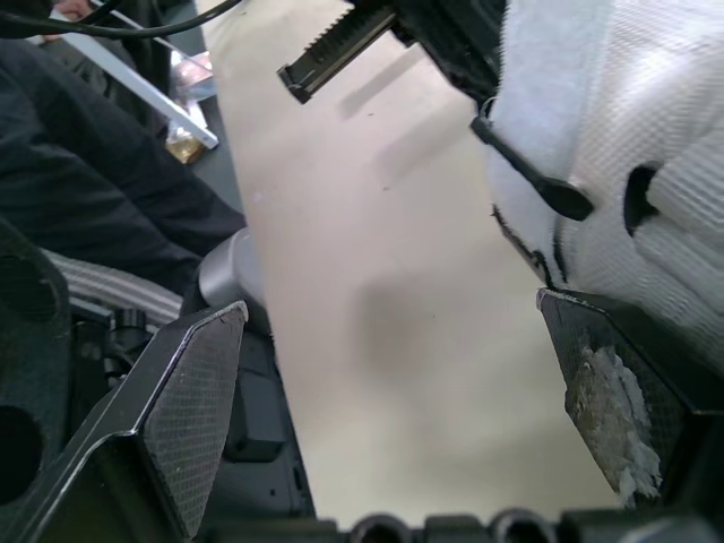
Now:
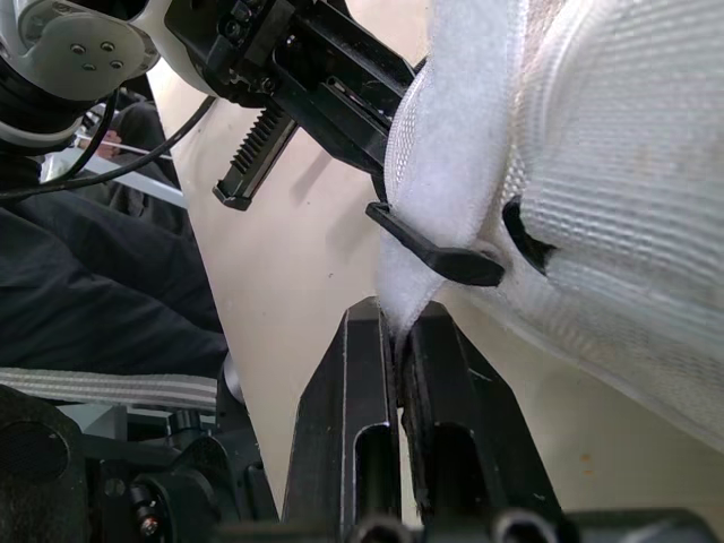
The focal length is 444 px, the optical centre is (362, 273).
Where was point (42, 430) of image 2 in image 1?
[33, 272]
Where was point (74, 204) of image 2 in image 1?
[45, 63]
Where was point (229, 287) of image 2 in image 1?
[258, 179]
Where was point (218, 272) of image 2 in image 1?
[247, 162]
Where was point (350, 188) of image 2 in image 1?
[421, 108]
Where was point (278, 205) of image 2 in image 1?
[332, 109]
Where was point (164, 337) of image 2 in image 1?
[120, 231]
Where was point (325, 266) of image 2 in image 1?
[377, 179]
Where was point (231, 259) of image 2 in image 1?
[265, 152]
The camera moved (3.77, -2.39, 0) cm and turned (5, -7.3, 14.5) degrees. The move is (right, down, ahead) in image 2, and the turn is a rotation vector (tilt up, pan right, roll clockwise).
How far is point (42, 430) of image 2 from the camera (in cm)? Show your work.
Match in image 1: (33, 272)
Lens distortion: small
Corrected for the turn = (33, 272) rotated by (-5, 7.3, -14.5) degrees = (124, 379)
Parallax in x = 124 − 42 = 82 px
Pixels from centre = 124 − 362 = -238 px
Depth = (focal length × move right − pixels from centre × move ahead) ÷ parallax = (444 × 3.77 − (-238) × 0) ÷ 82 = (1673.88 − 0) ÷ 82 = 1673.88 ÷ 82 = 20.4 cm
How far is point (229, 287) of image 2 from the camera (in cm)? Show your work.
Match in image 1: (258, 179)
Lens distortion: small
Corrected for the turn = (258, 179) rotated by (-5, 7.3, -14.5) degrees = (302, 241)
Parallax in x = 302 − 229 = 73 px
Pixels from centre = 302 − 362 = -60 px
Depth = (focal length × move right − pixels from centre × move ahead) ÷ parallax = (444 × 3.77 − (-60) × 0) ÷ 73 = (1673.88 − 0) ÷ 73 = 1673.88 ÷ 73 = 22.9 cm
